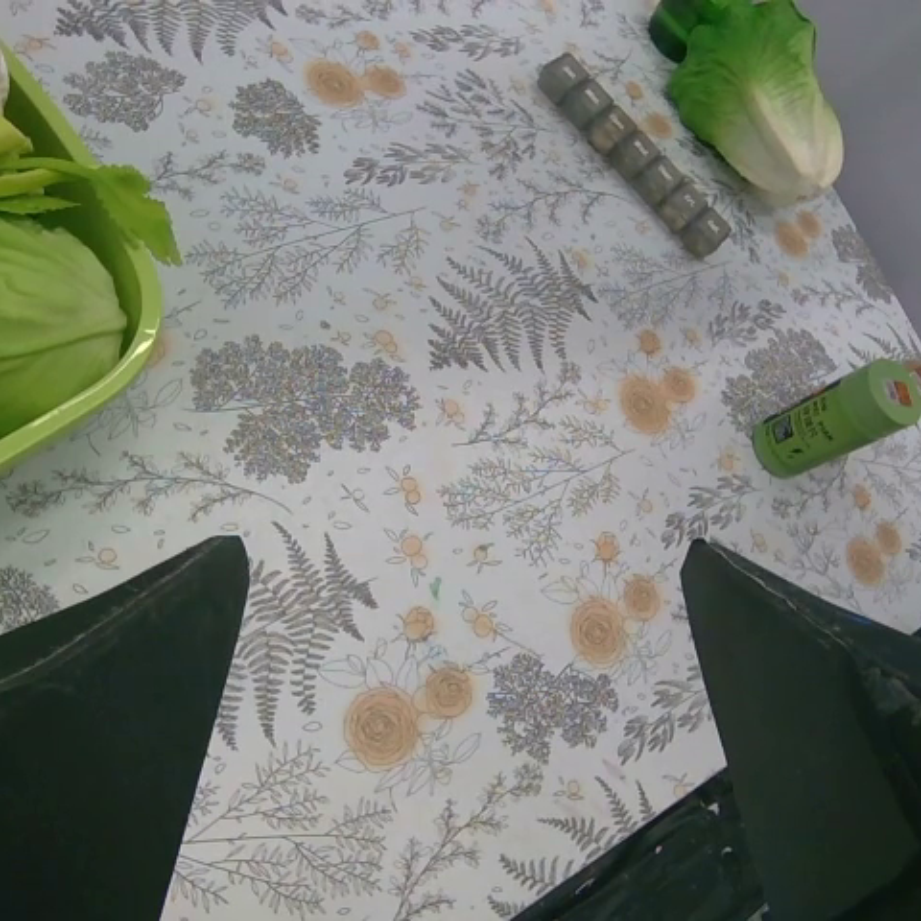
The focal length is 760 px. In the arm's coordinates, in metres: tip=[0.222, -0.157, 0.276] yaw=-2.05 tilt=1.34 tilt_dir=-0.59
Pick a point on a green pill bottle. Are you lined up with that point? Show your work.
Green pill bottle: at (868, 403)
Going straight down, the gripper lands at: (236, 708)
Gap right in the image ≈ 0.354 m
Gap up in the image ≈ 0.199 m
Image right, in the arm's axes = (cos(yaw), sin(yaw)) = (cos(-2.05), sin(-2.05)) = (-0.461, -0.887)
Image up, in the arm's axes = (-sin(yaw), cos(yaw)) = (0.887, -0.461)
Move = gap right × image right + gap up × image up = 0.354 × (-0.461, -0.887) + 0.199 × (0.887, -0.461) = (0.013, -0.406) m
Goal = tip + move = (0.222, -0.157) + (0.013, -0.406) = (0.235, -0.563) m
Length of the move = √(0.013² + (-0.406)²) = 0.406 m
Lined up (within 0.02 m)? 0.406 ≥ 0.02, so no
